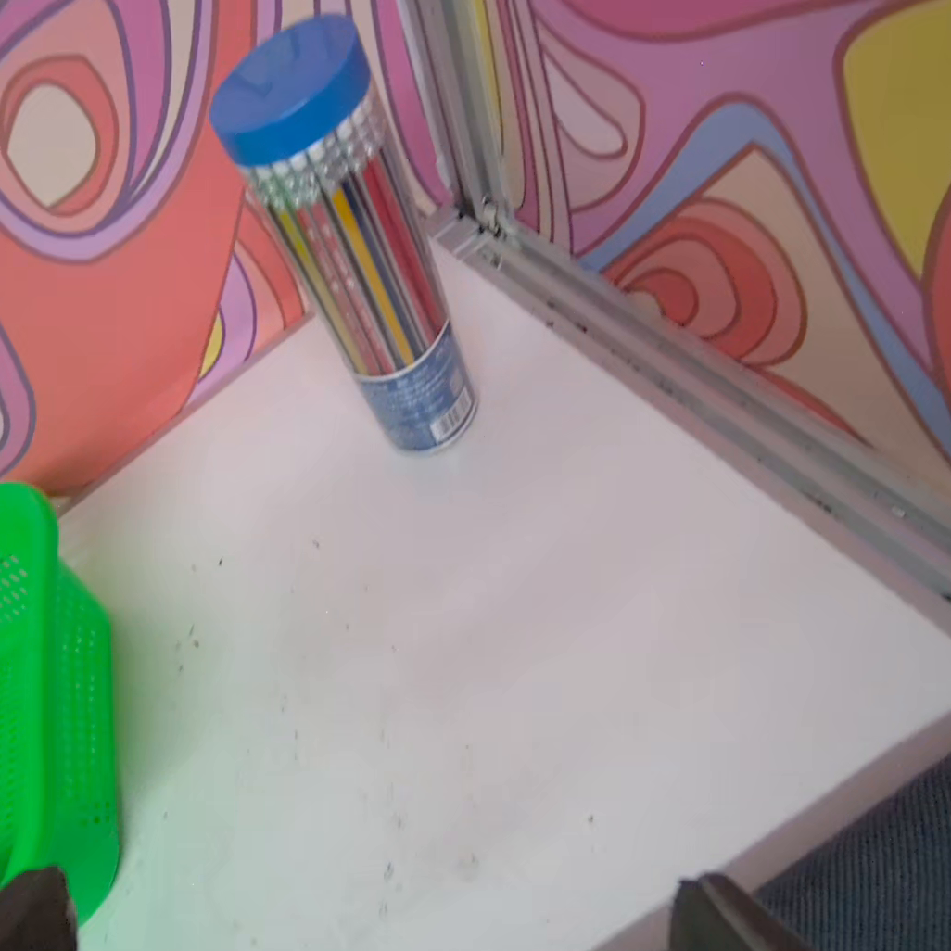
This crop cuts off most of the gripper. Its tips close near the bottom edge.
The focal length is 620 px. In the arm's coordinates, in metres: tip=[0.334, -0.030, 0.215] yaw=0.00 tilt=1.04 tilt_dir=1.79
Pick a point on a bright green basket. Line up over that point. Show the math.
Bright green basket: pixel (87, 625)
Going straight down, the gripper lands at: (557, 941)
Error right in the picture ≈ -0.265 m
Error up in the picture ≈ 0.159 m
Picture right, in the arm's axes = (cos(yaw), sin(yaw)) = (cos(0.00), sin(0.00)) = (1.000, 0.000)
Picture up, in the arm's axes = (-sin(yaw), cos(yaw)) = (0.000, 1.000)
Move = error right * picture right + error up * picture up = -0.265 * (1.000, 0.000) + 0.159 * (0.000, 1.000) = (-0.265, 0.159) m
Target = tip + move = (0.334, -0.030) + (-0.265, 0.159) = (0.069, 0.129) m
Distance to move = sqrt((-0.265)^2 + 0.159^2) = 0.309 m
Lined up already (within 0.02 m)? 0.309 >= 0.02, so no
